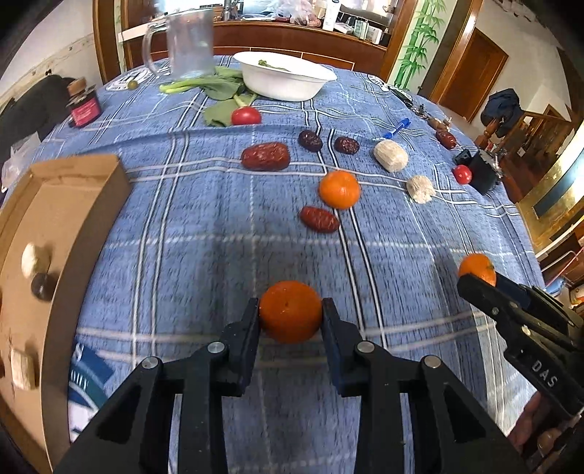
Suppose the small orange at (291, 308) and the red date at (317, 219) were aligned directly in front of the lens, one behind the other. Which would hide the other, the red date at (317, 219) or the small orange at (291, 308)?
The small orange
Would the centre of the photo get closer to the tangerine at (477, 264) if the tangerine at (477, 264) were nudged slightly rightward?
No
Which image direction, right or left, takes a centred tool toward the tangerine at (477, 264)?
Right
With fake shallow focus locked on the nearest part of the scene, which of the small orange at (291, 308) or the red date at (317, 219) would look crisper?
The small orange
